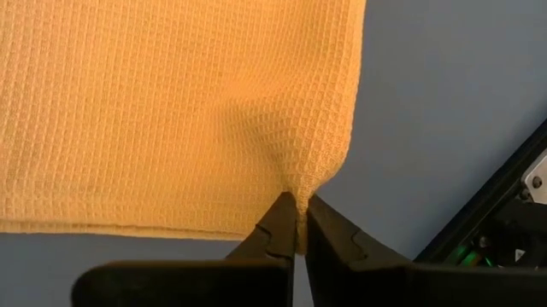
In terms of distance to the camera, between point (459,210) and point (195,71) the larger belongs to point (459,210).
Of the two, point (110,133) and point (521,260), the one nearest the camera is point (110,133).
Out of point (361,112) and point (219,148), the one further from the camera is point (361,112).
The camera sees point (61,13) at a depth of 14 centimetres.
